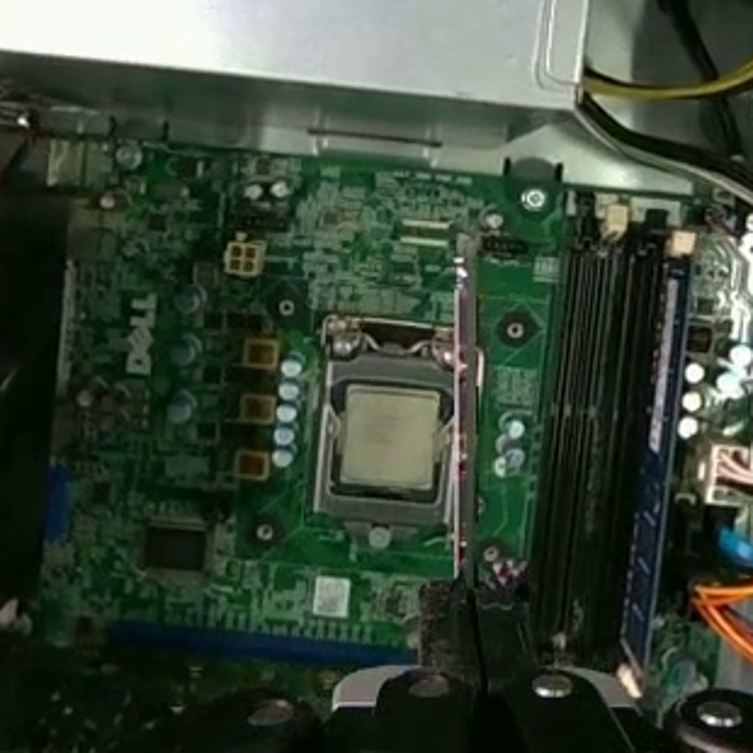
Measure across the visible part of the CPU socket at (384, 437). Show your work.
Physical size ≈ 6.6 cm
Edges: (380, 524), (391, 321)
Apparent size = sqrt((391 - 380)^2 + (524 - 321)^2) = 203 px
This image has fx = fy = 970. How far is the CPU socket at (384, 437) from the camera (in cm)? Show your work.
Distance from the camera = focal length * physical size / apparent size = 970 * 6.6 / 203 = 31.5 cm
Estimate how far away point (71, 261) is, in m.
0.31
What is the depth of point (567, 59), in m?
0.17
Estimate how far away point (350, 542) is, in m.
0.32
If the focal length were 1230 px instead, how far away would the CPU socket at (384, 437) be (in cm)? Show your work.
Distance from the camera = focal length * physical size / apparent size = 1230 * 6.6 / 203 = 40.0 cm
